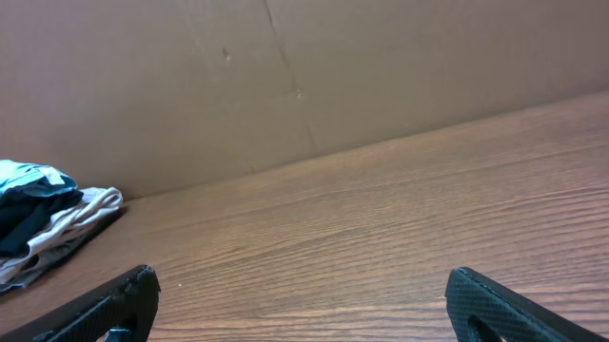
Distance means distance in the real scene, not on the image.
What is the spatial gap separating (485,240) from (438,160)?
193 mm

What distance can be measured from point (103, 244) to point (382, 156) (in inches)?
22.15

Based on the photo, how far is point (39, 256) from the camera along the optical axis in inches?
21.33

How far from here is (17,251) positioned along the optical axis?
1.643 feet

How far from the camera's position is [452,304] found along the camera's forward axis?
92mm

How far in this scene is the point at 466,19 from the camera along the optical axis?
19.88 inches

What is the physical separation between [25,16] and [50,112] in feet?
0.63

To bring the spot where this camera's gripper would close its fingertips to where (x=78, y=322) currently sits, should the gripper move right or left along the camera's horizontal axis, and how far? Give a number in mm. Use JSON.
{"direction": "left", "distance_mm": 46}

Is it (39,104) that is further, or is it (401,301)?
(39,104)

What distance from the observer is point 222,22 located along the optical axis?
53.6cm

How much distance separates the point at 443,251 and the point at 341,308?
12.4 centimetres

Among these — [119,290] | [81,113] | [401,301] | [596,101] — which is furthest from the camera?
[81,113]

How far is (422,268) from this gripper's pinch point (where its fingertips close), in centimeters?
26.0

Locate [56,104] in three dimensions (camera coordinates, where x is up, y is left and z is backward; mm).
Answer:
(139, 526, -656)

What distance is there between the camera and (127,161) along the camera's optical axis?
2.335ft

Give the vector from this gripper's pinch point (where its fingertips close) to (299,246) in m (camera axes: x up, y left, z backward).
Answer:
(-0.067, 0.003, -0.312)

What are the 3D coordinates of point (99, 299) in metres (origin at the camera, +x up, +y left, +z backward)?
(-0.030, 0.046, -0.069)

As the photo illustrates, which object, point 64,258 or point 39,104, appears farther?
point 39,104

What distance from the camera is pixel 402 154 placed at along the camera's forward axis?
54.1cm

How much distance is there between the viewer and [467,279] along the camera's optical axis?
84mm

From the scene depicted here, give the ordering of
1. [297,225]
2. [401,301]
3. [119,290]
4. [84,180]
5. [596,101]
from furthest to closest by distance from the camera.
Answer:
[84,180], [596,101], [297,225], [401,301], [119,290]

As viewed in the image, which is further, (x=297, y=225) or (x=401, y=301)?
(x=297, y=225)

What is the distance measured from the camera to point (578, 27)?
1.620 ft

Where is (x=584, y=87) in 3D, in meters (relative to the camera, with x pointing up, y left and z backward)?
(0.143, -0.494, -0.534)

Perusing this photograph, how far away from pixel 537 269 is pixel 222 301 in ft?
1.06

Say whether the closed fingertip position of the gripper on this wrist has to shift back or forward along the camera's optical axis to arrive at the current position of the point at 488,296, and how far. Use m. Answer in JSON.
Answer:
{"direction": "back", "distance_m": 0.020}

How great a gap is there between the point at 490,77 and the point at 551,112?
11.1 cm
